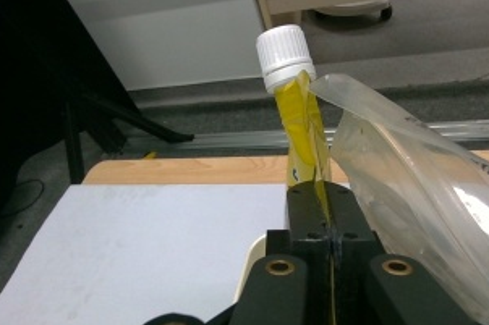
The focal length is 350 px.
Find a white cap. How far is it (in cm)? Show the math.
Position in the image: (285, 60)
Endpoints: (262, 64), (306, 50)
Size in pixels = sqrt((306 - 262)**2 + (64 - 50)**2) = 46 px
Physical size ~ 1.7 cm
Depth = focal length * physical size / size in pixels = 350 * 1.7 / 46 = 12.9 cm
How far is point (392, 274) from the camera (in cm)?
6.9
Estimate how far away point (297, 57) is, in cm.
12.1
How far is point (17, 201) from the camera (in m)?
1.472
